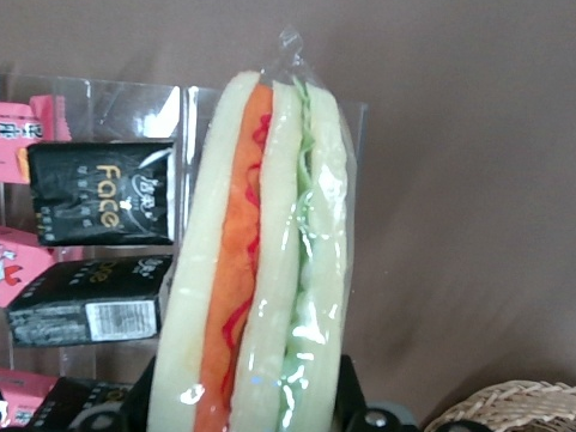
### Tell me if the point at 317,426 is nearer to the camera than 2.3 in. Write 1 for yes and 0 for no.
0

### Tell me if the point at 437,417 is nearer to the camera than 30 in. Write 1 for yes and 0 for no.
1

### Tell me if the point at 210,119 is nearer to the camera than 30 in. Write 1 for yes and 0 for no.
1

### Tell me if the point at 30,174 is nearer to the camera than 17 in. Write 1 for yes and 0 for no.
1

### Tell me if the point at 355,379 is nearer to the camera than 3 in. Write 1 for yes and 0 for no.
0

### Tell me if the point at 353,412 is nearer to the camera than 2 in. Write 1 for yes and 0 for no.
0

